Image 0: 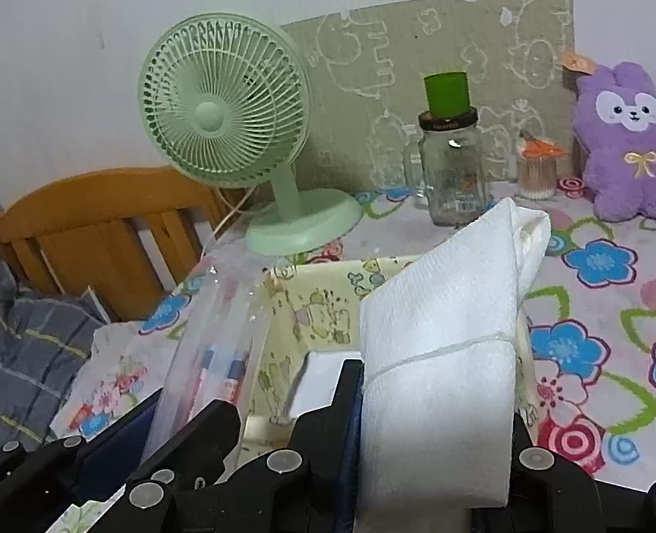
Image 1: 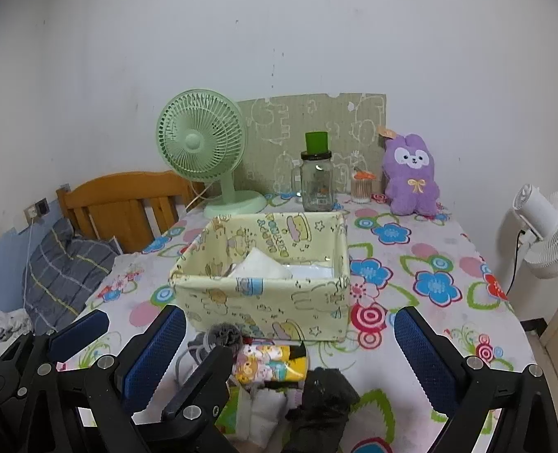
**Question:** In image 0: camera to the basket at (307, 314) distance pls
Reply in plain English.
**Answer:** In camera coordinates, the basket at (307, 314) has a depth of 37.0 cm.

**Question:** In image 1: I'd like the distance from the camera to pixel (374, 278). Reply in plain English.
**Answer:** The camera sees pixel (374, 278) at a depth of 35.7 cm.

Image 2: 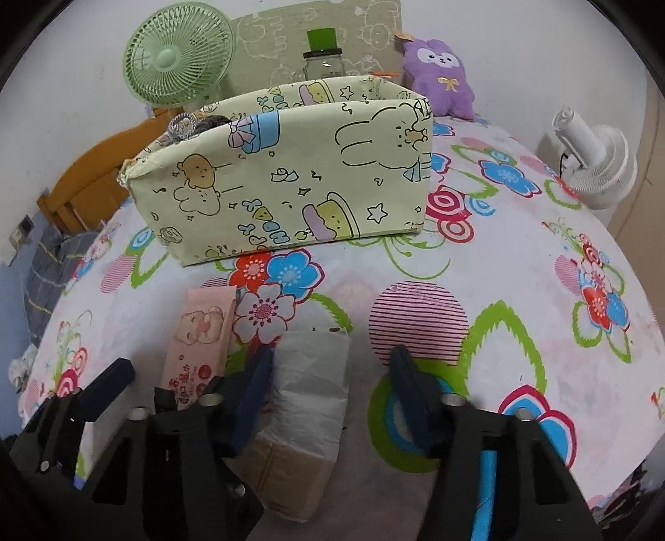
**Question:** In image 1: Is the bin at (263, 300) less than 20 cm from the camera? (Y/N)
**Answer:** N

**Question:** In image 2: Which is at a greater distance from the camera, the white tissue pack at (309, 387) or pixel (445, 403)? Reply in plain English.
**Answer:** Ranking the white tissue pack at (309, 387) and pixel (445, 403) by depth, the farther comes out as the white tissue pack at (309, 387).

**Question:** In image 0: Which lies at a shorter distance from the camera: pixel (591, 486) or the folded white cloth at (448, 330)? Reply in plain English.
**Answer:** Of pixel (591, 486) and the folded white cloth at (448, 330), nearest the camera position is pixel (591, 486).

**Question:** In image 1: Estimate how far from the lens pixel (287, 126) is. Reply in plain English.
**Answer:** From the lens, pixel (287, 126) is about 65.3 cm away.

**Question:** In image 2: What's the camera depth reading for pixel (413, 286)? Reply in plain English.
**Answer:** From the lens, pixel (413, 286) is about 14.9 cm away.

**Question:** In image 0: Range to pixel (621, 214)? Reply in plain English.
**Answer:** The distance between the lens and pixel (621, 214) is 44.9 cm.

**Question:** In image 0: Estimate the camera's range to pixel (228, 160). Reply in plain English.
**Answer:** Along the camera's viewing axis, pixel (228, 160) is 49.8 cm out.

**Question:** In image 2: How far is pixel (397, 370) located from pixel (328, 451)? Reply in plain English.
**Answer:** Going straight from pixel (397, 370) to pixel (328, 451) covers 4.5 cm.

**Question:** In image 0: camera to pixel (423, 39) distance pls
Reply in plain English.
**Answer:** The camera is separated from pixel (423, 39) by 55.7 cm.

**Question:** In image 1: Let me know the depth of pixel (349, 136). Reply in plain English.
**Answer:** The depth of pixel (349, 136) is 62.7 cm.

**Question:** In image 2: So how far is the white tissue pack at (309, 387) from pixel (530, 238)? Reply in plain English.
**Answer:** The real-world distance between the white tissue pack at (309, 387) and pixel (530, 238) is approximately 20.0 cm.

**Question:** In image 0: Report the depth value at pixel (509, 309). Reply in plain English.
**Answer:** The camera is separated from pixel (509, 309) by 8.1 cm.

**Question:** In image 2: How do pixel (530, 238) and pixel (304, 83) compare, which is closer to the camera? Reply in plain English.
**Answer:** Looking at pixel (530, 238) and pixel (304, 83), the camera sits closer to pixel (530, 238).

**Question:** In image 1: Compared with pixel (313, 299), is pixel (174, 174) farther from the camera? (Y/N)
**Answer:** Y

